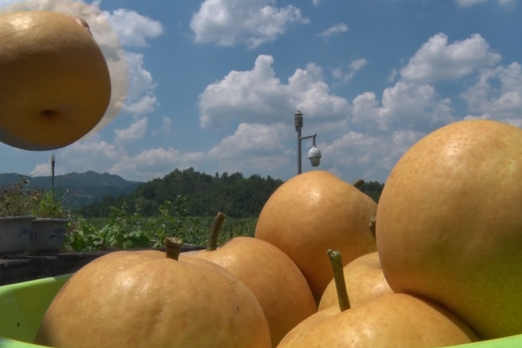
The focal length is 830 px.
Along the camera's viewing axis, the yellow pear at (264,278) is 47 centimeters out.
